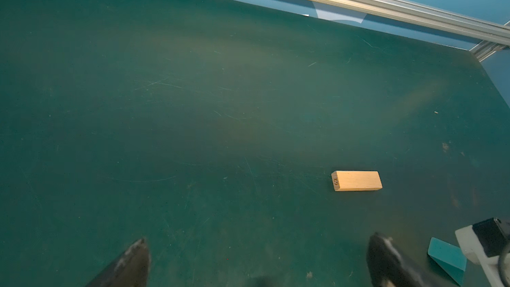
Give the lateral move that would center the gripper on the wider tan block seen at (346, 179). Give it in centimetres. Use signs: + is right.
+13.3
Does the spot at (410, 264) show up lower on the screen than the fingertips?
yes
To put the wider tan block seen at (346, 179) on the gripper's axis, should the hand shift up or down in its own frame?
down
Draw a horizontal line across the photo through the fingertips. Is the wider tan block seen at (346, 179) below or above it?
above
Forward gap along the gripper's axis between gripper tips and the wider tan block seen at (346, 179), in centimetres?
19.3
